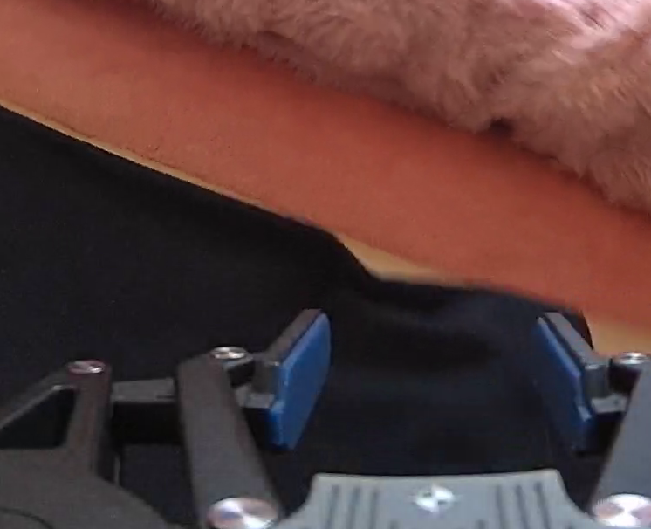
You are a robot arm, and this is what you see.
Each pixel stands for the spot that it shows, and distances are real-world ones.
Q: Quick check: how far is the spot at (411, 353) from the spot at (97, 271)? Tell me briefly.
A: About 0.123 m, straight-line.
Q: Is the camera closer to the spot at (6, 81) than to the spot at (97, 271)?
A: no
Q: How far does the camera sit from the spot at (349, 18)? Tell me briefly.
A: I'd say 0.308 m.
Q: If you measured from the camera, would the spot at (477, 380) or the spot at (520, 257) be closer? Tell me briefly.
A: The spot at (477, 380) sits closer.
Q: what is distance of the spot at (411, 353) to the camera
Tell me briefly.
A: Approximately 0.248 m.
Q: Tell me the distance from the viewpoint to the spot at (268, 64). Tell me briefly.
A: Somewhere near 0.340 m.
